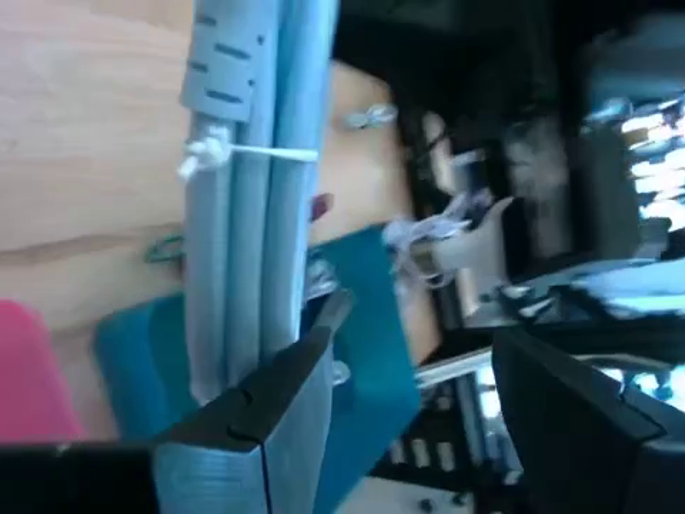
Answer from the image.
- direct distance the spot at pixel (x=256, y=212)–the spot at pixel (x=129, y=409) (centimeters): 22
- far object the spot at pixel (x=256, y=212) vs the spot at pixel (x=129, y=409): spot at pixel (x=129, y=409)
- depth of the spot at pixel (x=137, y=120) (centimeters): 32
- camera-to-spot at pixel (x=641, y=226) distance (centimeters): 11
